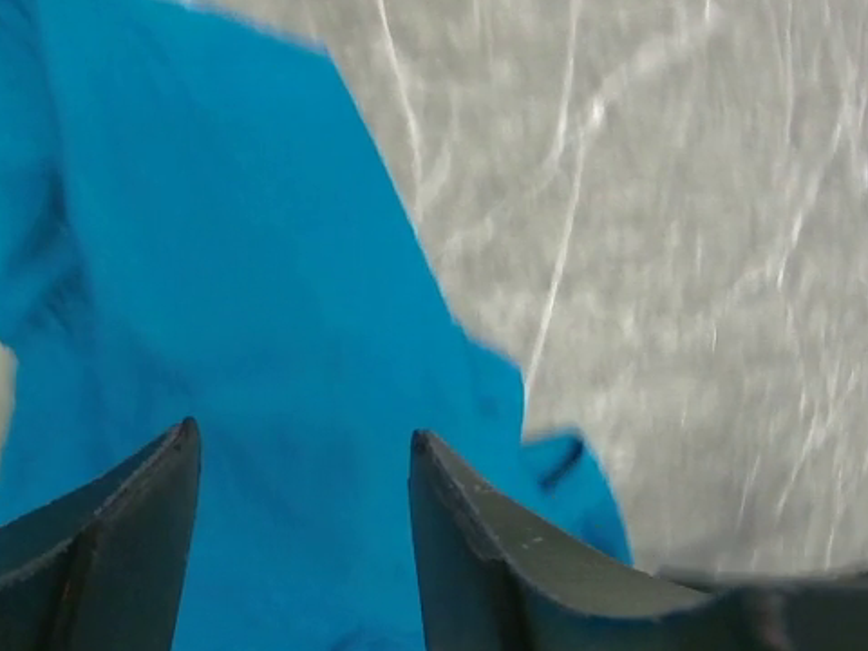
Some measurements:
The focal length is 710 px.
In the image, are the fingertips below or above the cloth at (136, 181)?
below
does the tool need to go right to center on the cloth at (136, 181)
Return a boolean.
false
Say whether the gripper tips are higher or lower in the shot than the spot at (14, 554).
higher
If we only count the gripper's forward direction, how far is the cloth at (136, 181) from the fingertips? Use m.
0.175 metres
